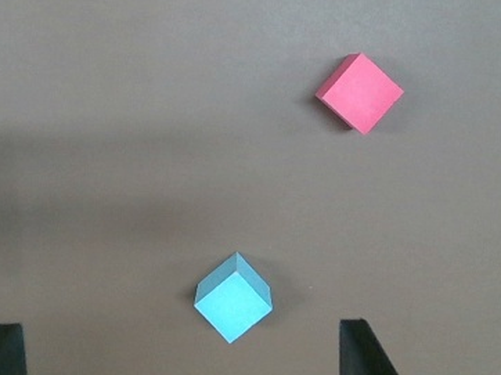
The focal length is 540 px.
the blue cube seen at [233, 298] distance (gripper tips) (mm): 423
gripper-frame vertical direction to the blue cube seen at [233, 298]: down
